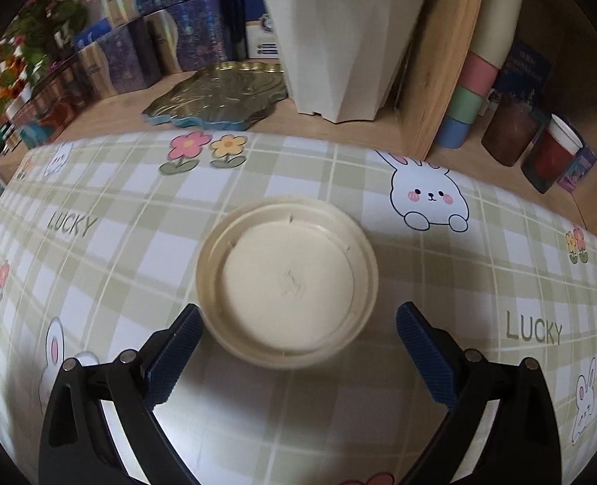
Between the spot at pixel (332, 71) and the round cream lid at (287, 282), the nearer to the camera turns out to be the round cream lid at (287, 282).
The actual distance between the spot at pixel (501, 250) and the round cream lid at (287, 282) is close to seventeen centimetres.
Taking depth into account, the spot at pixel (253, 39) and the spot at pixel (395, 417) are fifty-six centimetres apart.
